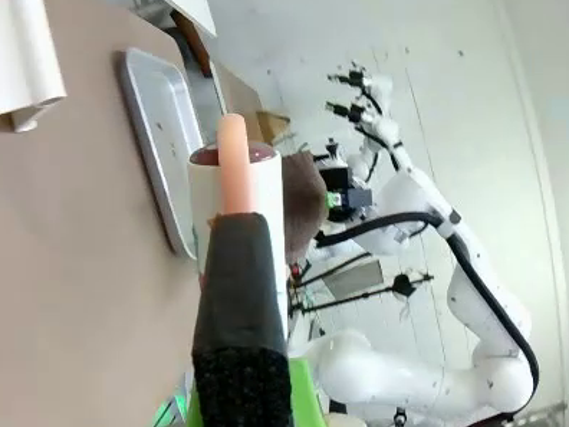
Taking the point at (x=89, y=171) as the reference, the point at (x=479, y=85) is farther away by 3.11m.
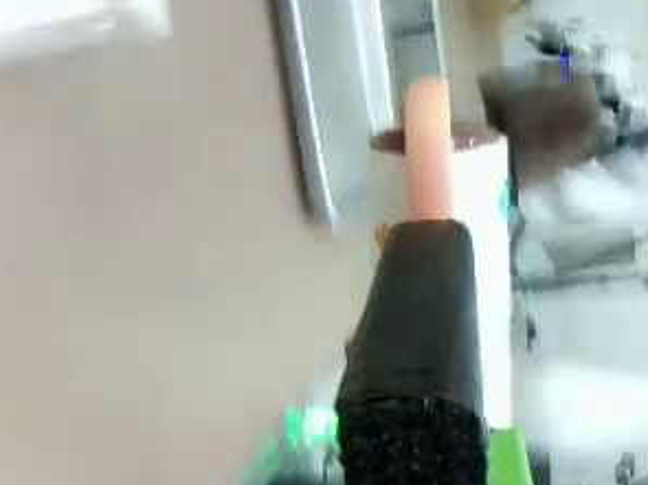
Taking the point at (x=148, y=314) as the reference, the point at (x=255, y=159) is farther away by 0.18m.
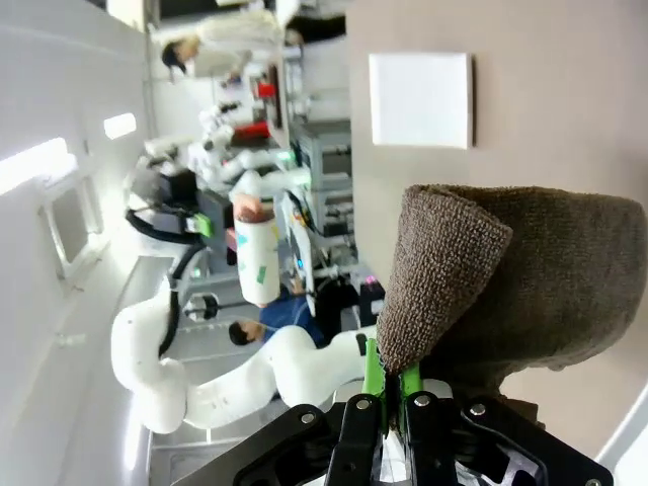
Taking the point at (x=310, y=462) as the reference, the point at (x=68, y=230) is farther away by 2.41m.
